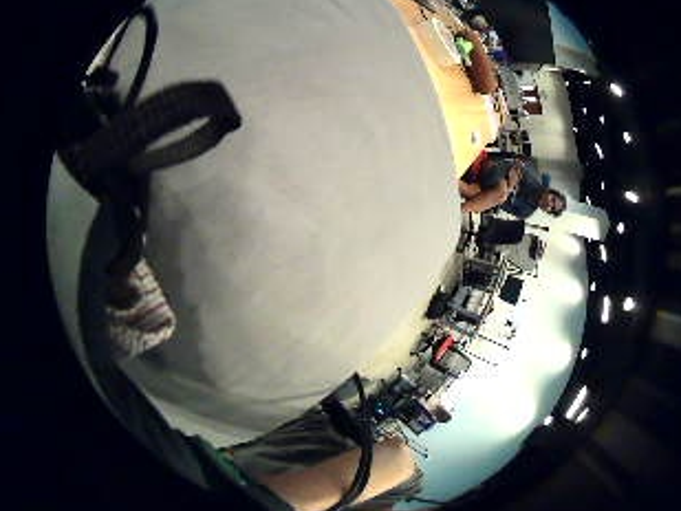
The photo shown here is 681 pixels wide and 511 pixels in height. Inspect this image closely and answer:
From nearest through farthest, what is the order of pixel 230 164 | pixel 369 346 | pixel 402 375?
1. pixel 230 164
2. pixel 369 346
3. pixel 402 375

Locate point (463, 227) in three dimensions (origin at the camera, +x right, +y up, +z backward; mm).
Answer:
(1987, 391, -2332)

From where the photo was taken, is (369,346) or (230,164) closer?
(230,164)

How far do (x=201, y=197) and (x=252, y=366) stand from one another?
10.1cm

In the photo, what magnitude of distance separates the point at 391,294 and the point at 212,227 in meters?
0.139

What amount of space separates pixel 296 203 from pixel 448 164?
0.186 metres

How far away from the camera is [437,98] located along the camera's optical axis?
125 millimetres

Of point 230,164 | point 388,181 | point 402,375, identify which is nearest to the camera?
point 230,164

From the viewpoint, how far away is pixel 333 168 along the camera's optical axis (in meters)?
0.088

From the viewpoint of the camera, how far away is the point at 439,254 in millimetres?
190

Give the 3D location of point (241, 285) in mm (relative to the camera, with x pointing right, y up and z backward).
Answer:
(-49, -16, -77)

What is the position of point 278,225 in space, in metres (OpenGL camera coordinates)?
(-0.031, 0.014, -0.080)

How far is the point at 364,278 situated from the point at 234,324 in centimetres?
8.8

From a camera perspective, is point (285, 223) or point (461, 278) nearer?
point (285, 223)

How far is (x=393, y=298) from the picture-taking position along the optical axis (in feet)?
0.499

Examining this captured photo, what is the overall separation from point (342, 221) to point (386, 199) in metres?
0.041

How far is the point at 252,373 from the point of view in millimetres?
92

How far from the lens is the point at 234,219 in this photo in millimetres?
68

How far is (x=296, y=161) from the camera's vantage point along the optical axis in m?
0.075

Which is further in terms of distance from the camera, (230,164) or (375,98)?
(375,98)

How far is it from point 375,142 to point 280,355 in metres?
0.156

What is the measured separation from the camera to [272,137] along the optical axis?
0.065 m

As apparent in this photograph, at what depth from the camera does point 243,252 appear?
0.074 meters
